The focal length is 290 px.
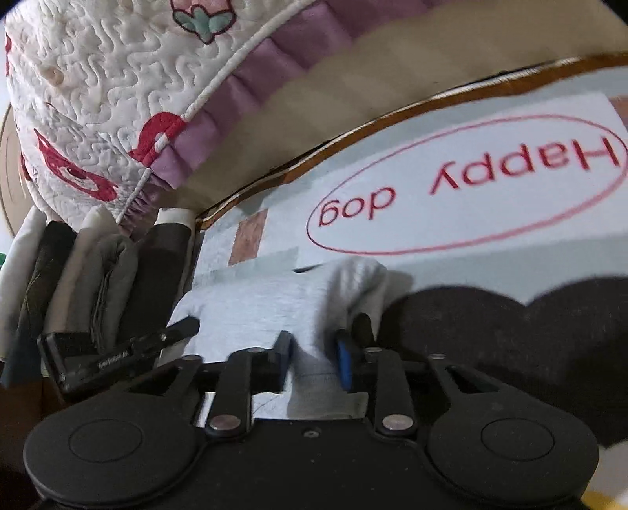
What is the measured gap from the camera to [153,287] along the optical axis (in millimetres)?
417

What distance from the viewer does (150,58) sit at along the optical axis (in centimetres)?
19.9

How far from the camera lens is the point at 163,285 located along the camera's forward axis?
1.404ft

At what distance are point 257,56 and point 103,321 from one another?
1.294 feet

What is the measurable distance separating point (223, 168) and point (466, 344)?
0.37 m

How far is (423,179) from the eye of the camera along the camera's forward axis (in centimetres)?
19.5

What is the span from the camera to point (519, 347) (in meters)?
0.12

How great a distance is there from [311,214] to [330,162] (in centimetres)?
6.0

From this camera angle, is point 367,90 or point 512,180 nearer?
point 512,180

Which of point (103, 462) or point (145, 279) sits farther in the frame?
point (145, 279)

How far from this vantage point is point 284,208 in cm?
32.1

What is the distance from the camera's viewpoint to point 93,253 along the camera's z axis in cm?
36.3

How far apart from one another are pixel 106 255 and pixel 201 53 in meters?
0.33

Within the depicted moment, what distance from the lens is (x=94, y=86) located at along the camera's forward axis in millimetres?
222

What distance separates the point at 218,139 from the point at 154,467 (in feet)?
1.05

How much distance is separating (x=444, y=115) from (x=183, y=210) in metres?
0.46

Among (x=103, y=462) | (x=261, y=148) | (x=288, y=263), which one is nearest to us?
(x=103, y=462)

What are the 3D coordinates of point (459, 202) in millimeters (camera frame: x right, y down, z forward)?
(96, -46, 168)

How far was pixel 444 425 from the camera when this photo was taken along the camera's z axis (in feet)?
0.18

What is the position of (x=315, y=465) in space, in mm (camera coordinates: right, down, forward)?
(1, 37, 48)

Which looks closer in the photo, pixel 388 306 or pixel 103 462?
pixel 103 462

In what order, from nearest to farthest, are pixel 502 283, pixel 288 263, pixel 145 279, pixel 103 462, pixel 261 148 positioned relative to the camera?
pixel 103 462, pixel 502 283, pixel 288 263, pixel 261 148, pixel 145 279

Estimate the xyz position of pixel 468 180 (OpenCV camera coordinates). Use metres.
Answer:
(0.104, -0.062, 0.167)
